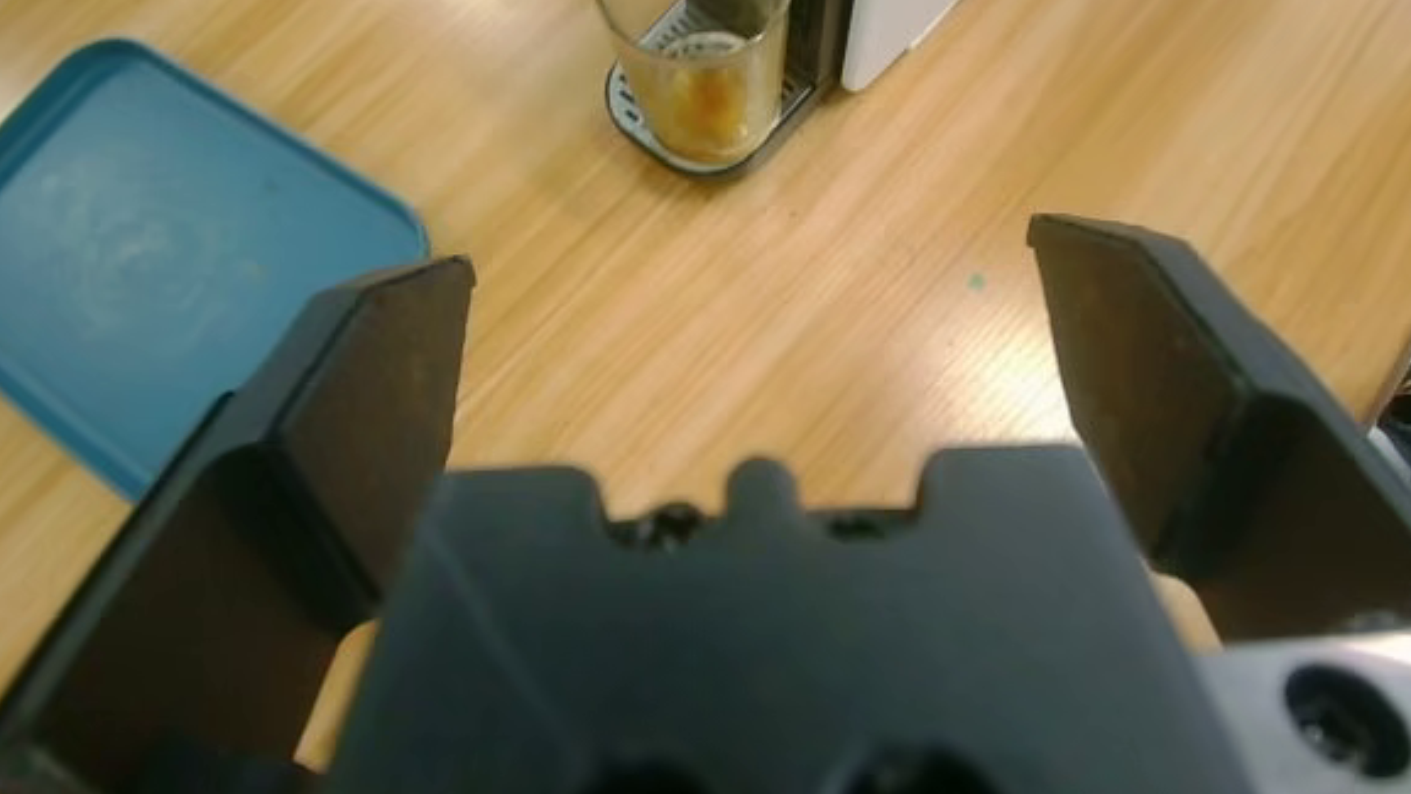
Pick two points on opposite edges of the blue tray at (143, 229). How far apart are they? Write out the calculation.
Actual span ≈ 17.1 cm
Opposite edges: (18, 403), (271, 126)
Span in pixels = √((271 - 18)² + (403 - 126)²) = 375 px
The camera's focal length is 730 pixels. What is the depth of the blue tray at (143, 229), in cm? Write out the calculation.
Depth = focal length × actual span / span in pixels = 730 × 17.1 / 375 = 33.3 cm
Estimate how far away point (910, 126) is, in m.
0.366
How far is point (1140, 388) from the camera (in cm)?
8.7
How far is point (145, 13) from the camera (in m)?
0.392
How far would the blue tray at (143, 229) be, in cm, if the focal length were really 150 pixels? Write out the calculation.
Depth = focal length × actual span / span in pixels = 150 × 17.1 / 375 = 6.8 cm
